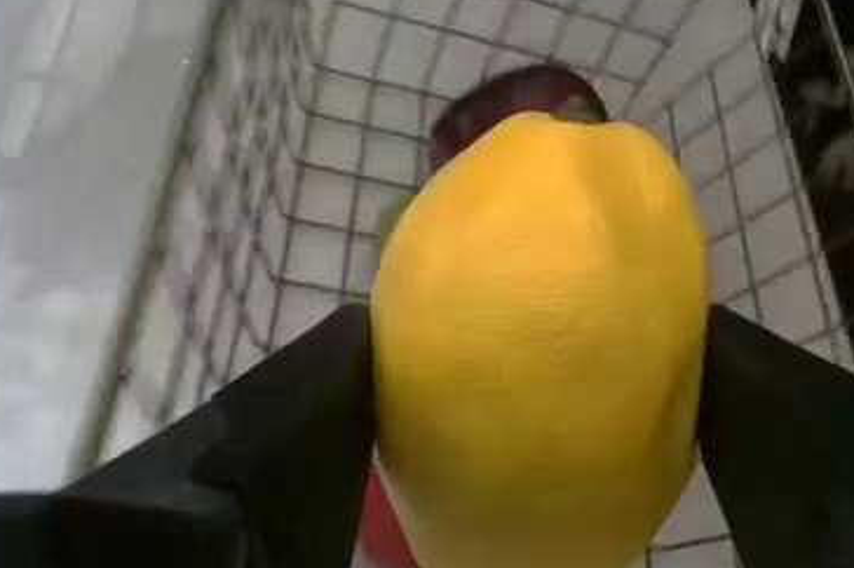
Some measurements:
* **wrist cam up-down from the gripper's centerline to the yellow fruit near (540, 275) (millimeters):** up by 19
